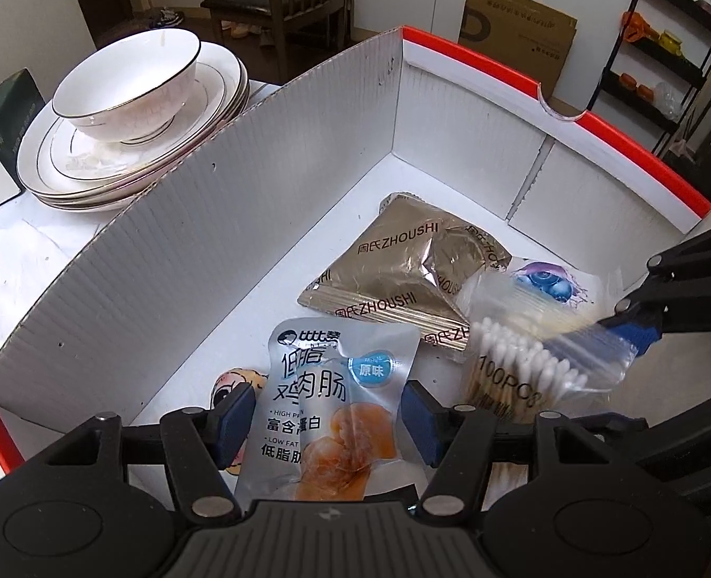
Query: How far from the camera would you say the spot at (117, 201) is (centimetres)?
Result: 21.5 centimetres.
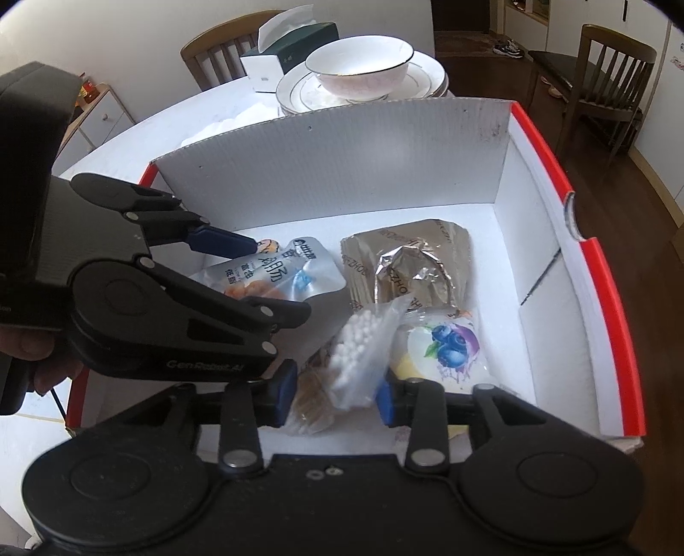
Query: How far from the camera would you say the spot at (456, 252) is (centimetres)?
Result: 19.8 centimetres.
